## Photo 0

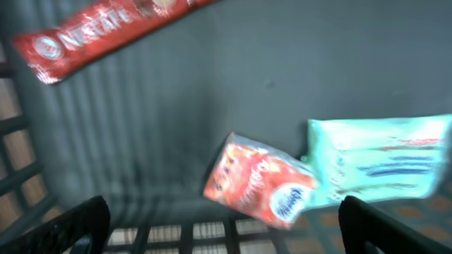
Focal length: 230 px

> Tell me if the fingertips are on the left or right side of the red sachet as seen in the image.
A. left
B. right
B
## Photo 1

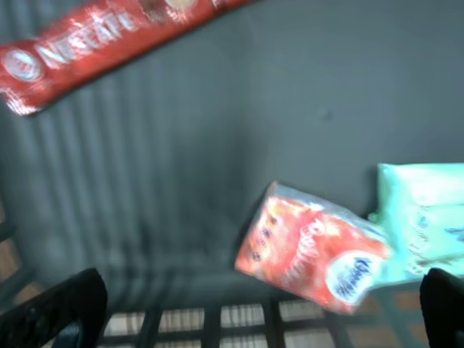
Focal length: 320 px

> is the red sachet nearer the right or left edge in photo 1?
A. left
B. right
A
